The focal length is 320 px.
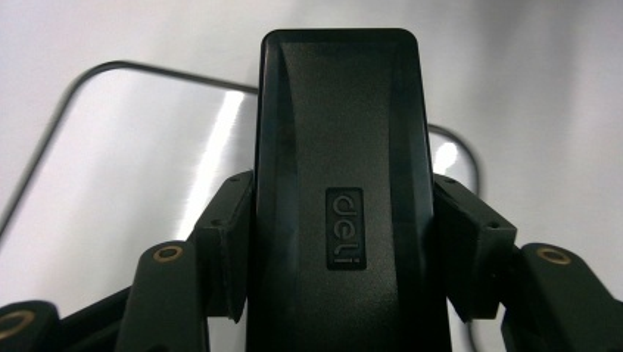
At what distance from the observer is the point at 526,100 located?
130 mm

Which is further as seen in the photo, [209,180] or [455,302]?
[209,180]

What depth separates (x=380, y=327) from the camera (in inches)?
2.75

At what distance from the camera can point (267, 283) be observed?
0.237ft

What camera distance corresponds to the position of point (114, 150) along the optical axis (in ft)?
0.395

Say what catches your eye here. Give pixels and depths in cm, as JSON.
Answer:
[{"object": "black power brick", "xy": [340, 146], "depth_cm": 8.2}]

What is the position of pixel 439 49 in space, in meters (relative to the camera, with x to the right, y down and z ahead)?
(0.055, -0.054, 0.136)

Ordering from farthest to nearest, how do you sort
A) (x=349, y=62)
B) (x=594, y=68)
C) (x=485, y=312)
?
(x=594, y=68)
(x=349, y=62)
(x=485, y=312)

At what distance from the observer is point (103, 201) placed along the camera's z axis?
115 millimetres

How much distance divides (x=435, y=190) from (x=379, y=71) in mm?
35

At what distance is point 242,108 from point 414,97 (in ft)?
0.222

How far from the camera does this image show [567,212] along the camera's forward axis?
0.117 meters

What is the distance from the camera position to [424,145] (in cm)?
8.2

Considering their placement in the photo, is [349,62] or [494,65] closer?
[349,62]

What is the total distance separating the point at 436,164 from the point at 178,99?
0.336 feet

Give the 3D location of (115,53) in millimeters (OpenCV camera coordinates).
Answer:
(-84, -52, 136)

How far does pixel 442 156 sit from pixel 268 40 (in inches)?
2.93

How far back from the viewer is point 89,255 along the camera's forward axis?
110mm
